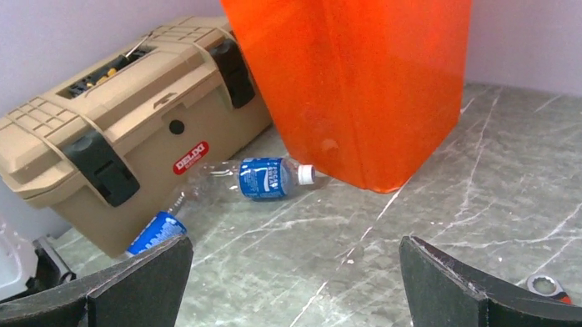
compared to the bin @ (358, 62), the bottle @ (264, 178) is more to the left in this shot.
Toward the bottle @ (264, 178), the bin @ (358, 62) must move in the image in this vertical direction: down.
